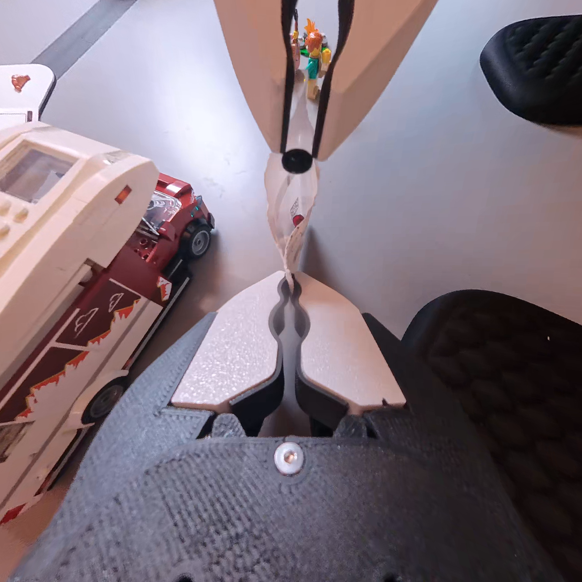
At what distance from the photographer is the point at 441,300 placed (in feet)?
0.483

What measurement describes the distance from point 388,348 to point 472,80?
0.306 metres

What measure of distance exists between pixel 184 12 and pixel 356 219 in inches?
13.73

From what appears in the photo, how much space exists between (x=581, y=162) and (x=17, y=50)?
567 mm

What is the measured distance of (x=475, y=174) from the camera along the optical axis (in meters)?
0.196

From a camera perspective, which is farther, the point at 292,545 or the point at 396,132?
the point at 396,132

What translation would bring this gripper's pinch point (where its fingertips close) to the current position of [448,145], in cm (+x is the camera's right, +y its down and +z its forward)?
(13.4, -11.5, 6.3)

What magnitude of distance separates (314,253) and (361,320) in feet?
0.303

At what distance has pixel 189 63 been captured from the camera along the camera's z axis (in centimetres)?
25.7

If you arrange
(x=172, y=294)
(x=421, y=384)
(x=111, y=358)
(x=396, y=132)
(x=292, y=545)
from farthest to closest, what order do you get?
(x=396, y=132) > (x=172, y=294) > (x=111, y=358) > (x=421, y=384) > (x=292, y=545)

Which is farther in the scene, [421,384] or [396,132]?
[396,132]

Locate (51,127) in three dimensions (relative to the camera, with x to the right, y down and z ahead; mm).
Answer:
(-110, -75, 112)

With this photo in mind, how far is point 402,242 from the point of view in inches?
6.93

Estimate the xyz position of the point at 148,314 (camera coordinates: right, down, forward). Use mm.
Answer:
(-82, 13, 141)

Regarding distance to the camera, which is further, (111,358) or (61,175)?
(111,358)

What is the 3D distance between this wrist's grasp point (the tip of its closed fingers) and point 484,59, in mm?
300

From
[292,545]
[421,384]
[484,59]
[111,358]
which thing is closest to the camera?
[292,545]

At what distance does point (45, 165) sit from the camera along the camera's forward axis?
9.8cm

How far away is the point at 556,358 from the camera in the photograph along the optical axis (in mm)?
127

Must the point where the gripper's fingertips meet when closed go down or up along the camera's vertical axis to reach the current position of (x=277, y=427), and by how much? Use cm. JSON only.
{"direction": "down", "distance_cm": 8.6}

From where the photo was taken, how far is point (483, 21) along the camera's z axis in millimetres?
269

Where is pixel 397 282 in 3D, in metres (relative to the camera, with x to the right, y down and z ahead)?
(0.072, -0.006, 0.165)

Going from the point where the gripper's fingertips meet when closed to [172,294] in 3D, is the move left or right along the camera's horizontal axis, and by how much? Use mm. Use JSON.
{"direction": "left", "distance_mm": 75}

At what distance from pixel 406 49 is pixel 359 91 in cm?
1.5

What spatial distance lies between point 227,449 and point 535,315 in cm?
17.3

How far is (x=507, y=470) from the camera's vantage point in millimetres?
111

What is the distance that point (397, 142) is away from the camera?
21.0 centimetres
